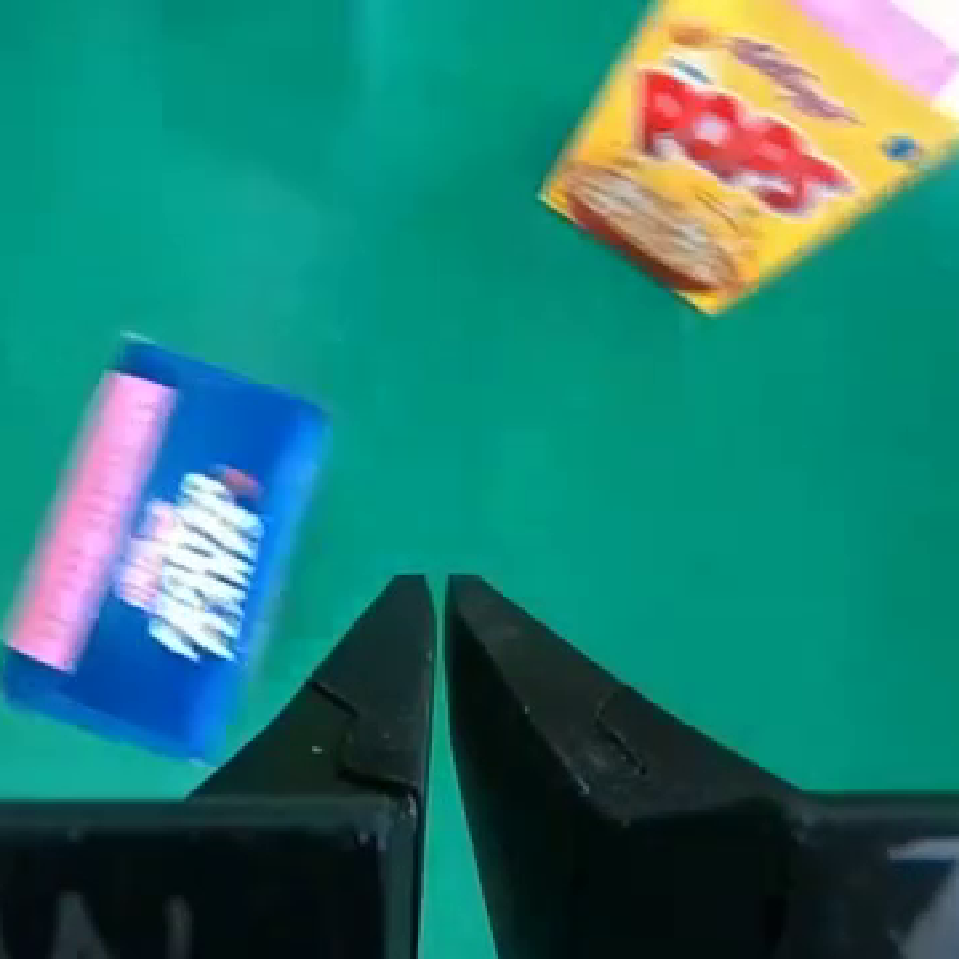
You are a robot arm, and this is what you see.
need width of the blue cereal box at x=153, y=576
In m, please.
It measures about 0.043 m.
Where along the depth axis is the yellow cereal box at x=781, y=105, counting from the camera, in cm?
Roughly 21.0 cm from the viewpoint.
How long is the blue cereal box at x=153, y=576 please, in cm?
About 6.8 cm, I think.
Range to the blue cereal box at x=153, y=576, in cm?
Looks like 15.6 cm.
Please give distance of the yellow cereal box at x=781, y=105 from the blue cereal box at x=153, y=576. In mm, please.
Best guess: 183 mm.
